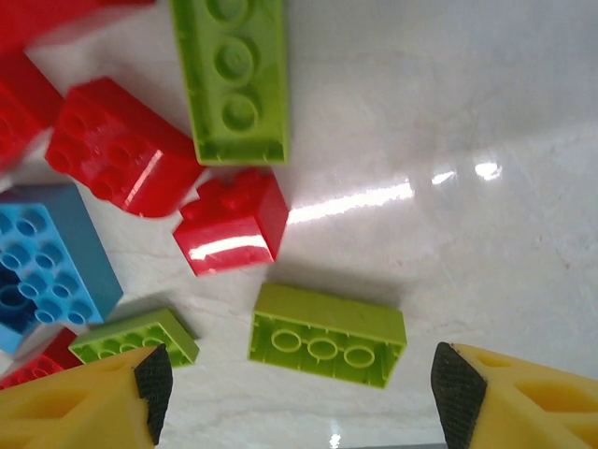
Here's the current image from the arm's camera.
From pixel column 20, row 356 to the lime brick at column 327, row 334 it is 20.2cm.
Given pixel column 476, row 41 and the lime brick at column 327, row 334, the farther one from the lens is the lime brick at column 327, row 334.
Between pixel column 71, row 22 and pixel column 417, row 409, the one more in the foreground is pixel column 71, row 22.
